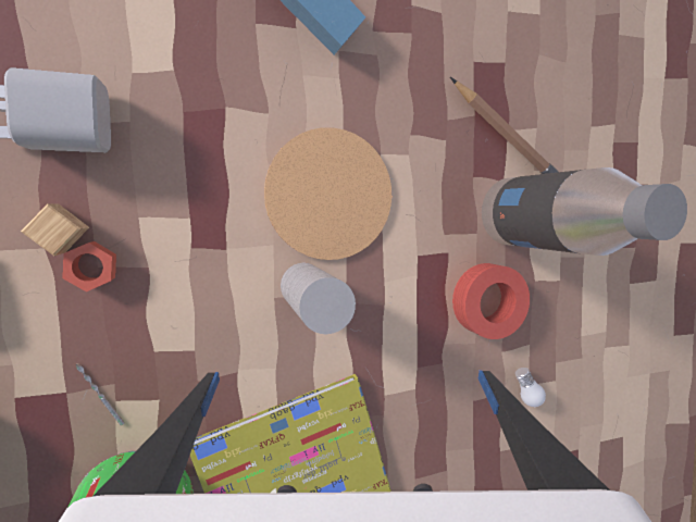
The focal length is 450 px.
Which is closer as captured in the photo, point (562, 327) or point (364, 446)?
point (364, 446)

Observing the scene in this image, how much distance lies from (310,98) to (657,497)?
501 millimetres

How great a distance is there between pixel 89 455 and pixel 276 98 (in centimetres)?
26.5

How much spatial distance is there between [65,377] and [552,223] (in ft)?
1.057

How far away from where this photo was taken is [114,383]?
29.2 centimetres

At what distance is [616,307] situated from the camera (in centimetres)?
40.5

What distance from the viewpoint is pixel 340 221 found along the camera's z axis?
1.047 feet

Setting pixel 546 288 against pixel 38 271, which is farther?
pixel 546 288

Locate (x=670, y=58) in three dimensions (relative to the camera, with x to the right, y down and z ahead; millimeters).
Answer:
(282, -177, 392)

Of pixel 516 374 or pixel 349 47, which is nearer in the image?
pixel 349 47

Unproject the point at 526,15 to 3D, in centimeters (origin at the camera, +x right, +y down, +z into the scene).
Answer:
(13.9, -19.0, 34.8)

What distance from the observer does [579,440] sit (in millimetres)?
410

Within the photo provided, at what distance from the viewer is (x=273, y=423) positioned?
315 millimetres

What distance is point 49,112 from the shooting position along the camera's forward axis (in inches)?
9.26

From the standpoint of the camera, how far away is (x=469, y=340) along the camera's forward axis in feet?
1.197

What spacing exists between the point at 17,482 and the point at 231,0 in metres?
0.333

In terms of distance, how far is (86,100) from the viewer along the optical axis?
0.785 ft

